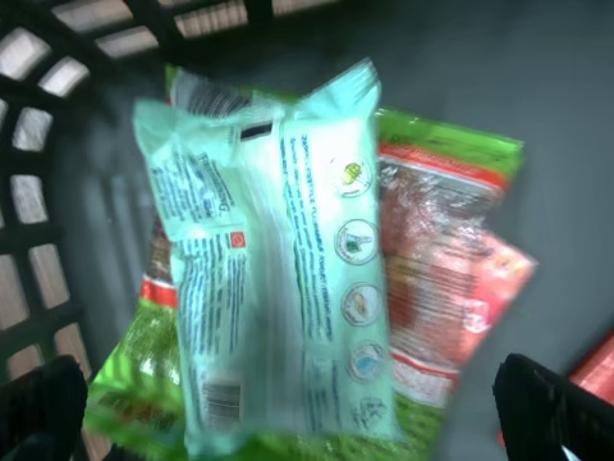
Of the spot at (522, 194) and the spot at (91, 37), the shallower in depth is the spot at (91, 37).
Looking through the camera, the spot at (223, 188) is about 0.149 m away.
Measured in 3D, the distance from the spot at (128, 314) to the spot at (120, 44) is 0.128 m.
The spot at (128, 314) lies at roughly 0.204 m from the camera.
The spot at (143, 35) sits 0.180 m from the camera.
From the lens, the spot at (120, 44) is about 0.184 m away.
The z-distance from the camera to the spot at (549, 246) is 0.201 m.
